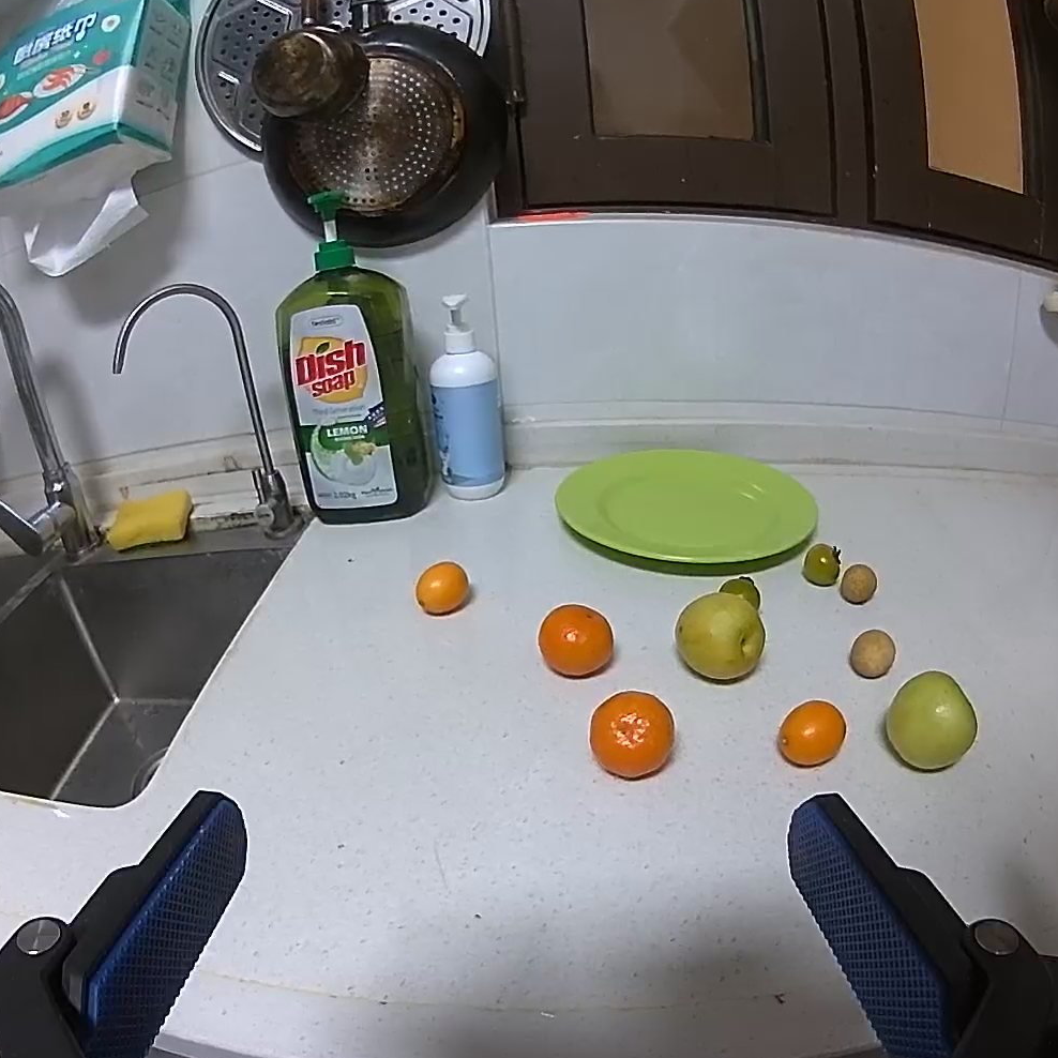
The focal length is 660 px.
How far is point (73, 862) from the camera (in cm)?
27.6
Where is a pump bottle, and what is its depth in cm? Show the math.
Location: (465, 407)
Opposite edges: (431, 401), (499, 394)
Apparent size = √((499 − 431)² + (401 − 394)²) = 68 px
Physical size ≈ 6.1 cm
Distance from the camera = focal length × physical size / apparent size = 660 × 6.1 / 68 = 59.2 cm
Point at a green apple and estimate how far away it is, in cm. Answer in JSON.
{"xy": [931, 721], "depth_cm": 27.5}
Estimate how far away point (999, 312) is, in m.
0.534
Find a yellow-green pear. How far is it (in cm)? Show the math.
Location: (719, 636)
Opposite edges: (720, 591), (720, 683)
Apparent size = 683 − 591 = 92 px
Physical size ≈ 5.2 cm
Distance from the camera = focal length × physical size / apparent size = 660 × 5.2 / 92 = 37.3 cm
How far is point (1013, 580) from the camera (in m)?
0.432
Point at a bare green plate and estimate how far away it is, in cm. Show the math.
Location: (685, 509)
Opposite edges: (554, 496), (817, 521)
Apparent size = √((817 − 554)² + (521 − 496)²) = 264 px
Physical size ≈ 22.2 cm
Distance from the camera = focal length × physical size / apparent size = 660 × 22.2 / 264 = 55.5 cm
